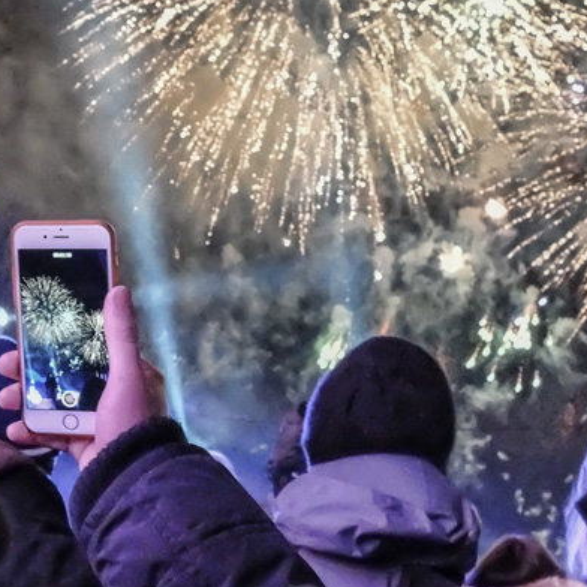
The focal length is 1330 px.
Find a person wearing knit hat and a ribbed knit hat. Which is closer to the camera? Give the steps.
Person wearing knit hat: pixel (400, 544), depth ≈ 184.9 cm
Ribbed knit hat: pixel (382, 406), depth ≈ 206.8 cm
Compare the depths: 184.9 < 206.8
Closer: person wearing knit hat
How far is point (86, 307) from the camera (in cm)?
178.2
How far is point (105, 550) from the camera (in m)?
1.133
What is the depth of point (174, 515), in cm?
111.0
